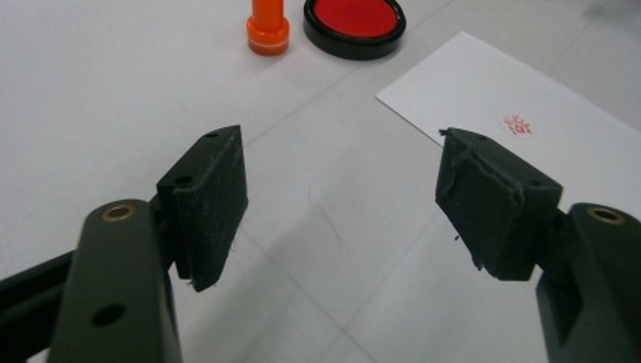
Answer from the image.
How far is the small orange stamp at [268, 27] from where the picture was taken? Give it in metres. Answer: 0.193
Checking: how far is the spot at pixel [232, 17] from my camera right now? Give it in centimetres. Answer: 21.9
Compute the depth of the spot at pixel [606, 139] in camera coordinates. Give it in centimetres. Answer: 19.6
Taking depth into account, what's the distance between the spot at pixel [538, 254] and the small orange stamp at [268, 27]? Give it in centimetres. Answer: 17.9
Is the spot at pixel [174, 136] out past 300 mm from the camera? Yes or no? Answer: no
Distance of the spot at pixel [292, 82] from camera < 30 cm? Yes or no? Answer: yes
